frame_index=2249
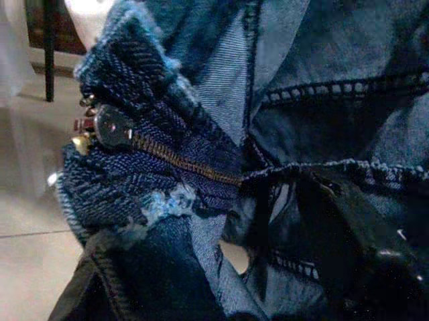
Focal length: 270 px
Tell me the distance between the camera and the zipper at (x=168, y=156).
~7.4 centimetres.
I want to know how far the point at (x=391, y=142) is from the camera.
~10.6 centimetres.
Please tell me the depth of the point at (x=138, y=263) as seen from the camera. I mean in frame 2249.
~6.4 centimetres.
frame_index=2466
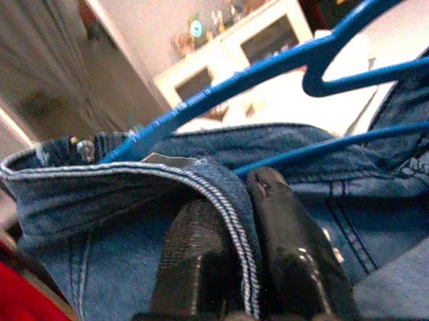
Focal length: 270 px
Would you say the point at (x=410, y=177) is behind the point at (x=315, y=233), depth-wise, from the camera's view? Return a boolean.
True
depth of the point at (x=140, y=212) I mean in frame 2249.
~6.5 centimetres.
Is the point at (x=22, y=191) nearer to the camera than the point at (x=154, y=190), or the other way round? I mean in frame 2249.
The point at (x=154, y=190).
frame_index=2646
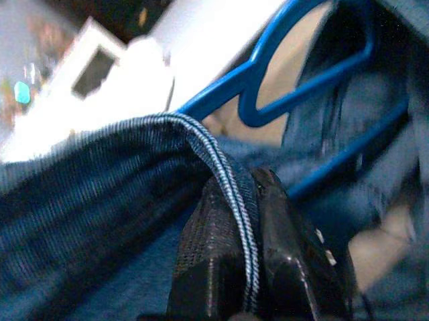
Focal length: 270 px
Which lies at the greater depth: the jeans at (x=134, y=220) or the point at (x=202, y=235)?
The jeans at (x=134, y=220).
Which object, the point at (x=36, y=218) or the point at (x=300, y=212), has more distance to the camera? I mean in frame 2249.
The point at (x=36, y=218).
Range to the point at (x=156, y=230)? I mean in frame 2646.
~9.9 centimetres.
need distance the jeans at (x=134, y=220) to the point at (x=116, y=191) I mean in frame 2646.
~1.4 centimetres.
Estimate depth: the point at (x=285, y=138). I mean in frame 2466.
~12.4 centimetres.
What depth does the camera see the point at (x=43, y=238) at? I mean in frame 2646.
~8.0 centimetres.
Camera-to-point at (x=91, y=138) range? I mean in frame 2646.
~7.4 centimetres.
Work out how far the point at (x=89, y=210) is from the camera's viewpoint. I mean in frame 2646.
~8.4 centimetres.
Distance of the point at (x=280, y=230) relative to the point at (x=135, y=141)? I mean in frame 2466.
~5.5 centimetres.
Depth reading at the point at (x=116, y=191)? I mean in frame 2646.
~8.6 centimetres.
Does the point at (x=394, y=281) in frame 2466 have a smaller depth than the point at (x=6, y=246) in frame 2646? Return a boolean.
False
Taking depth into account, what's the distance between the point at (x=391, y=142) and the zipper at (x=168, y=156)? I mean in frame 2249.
~8.8 centimetres.
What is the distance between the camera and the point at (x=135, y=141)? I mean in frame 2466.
~9.0 centimetres.
